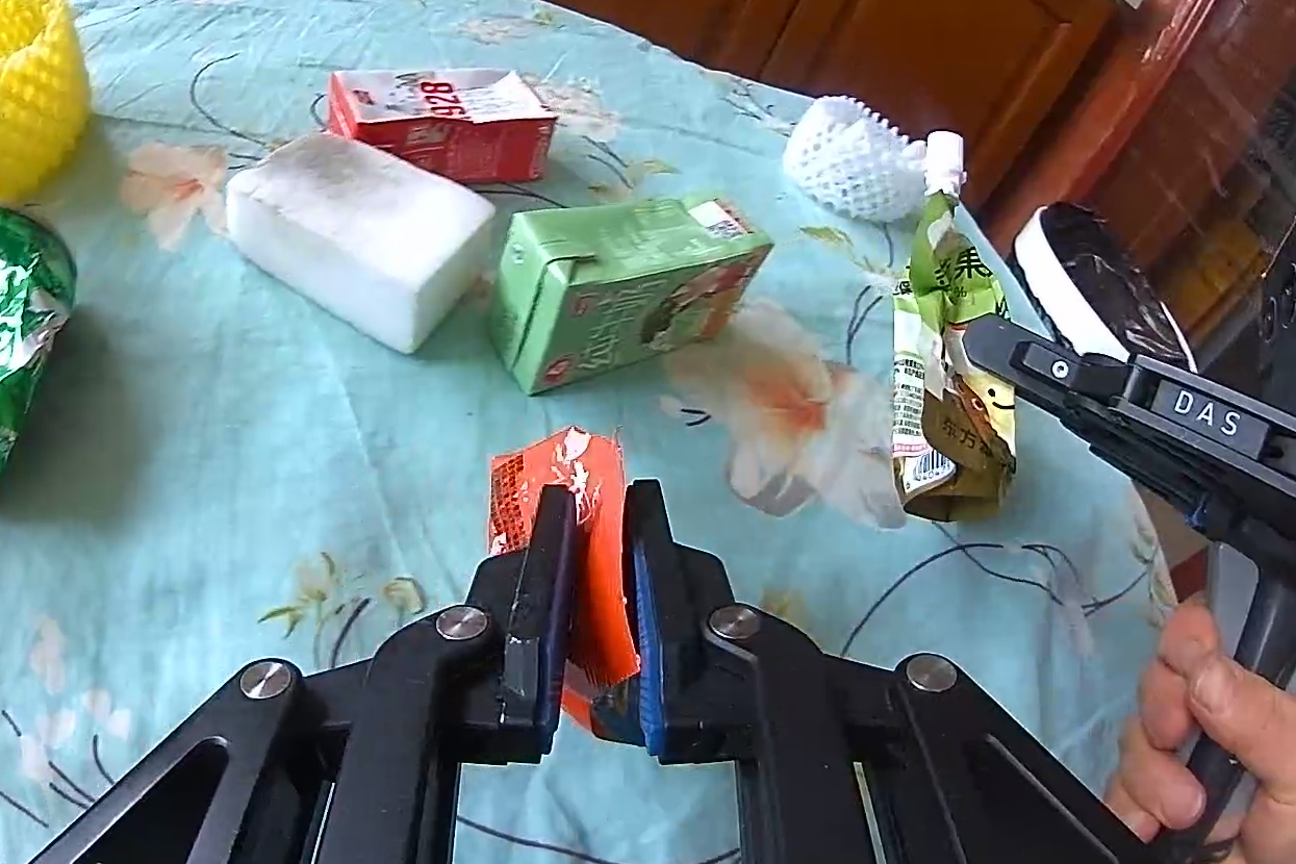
A curtain drawn sideways across the camera's view hides the orange wrapper sooner than the white foam block @ x=359, y=238. Was it drawn from the right or left?
A. right
B. left
A

Suppose the orange wrapper gets packed so it sits right over the white foam block @ x=359, y=238. In the photo, does the orange wrapper move right or left?
A. right
B. left
B

Suppose someone insists the white foam block @ x=359, y=238 is not farther from the camera than the orange wrapper. Are they right or wrong?
A. right
B. wrong
B

Does `assert z(the white foam block @ x=359, y=238) >= z(the orange wrapper)` pass, with z the distance along the camera's optical axis?
A. yes
B. no
A

